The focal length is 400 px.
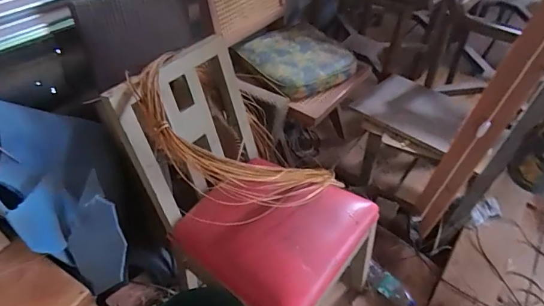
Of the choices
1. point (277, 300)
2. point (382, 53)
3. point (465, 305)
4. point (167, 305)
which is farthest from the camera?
point (382, 53)

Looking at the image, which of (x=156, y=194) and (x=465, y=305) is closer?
(x=156, y=194)

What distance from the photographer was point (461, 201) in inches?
59.24

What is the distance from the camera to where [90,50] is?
55.96 inches

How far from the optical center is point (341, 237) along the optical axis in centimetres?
109.6

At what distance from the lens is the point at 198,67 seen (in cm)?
111.9

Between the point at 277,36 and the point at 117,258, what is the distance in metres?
1.074

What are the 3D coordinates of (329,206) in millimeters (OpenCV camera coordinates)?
(169, 155, 1154)

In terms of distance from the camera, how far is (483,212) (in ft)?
5.362

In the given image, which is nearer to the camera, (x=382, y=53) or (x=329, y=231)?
(x=329, y=231)

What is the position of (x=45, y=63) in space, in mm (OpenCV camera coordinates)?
(-773, -304, 1352)

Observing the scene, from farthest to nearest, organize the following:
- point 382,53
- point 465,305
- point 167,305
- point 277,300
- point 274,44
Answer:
point 382,53
point 274,44
point 465,305
point 167,305
point 277,300

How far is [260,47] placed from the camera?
5.300 ft

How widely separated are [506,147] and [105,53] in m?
1.436

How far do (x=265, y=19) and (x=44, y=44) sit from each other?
2.774ft

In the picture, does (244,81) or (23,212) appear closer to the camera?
(23,212)

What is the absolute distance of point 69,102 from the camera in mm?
1420

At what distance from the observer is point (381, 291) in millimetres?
1413

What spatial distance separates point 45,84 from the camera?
1.368 metres

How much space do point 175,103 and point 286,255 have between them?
0.513m

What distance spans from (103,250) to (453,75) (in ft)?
6.416

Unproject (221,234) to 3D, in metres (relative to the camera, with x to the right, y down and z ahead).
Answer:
(-0.143, 0.233, 1.128)

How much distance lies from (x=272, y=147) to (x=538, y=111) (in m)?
0.825
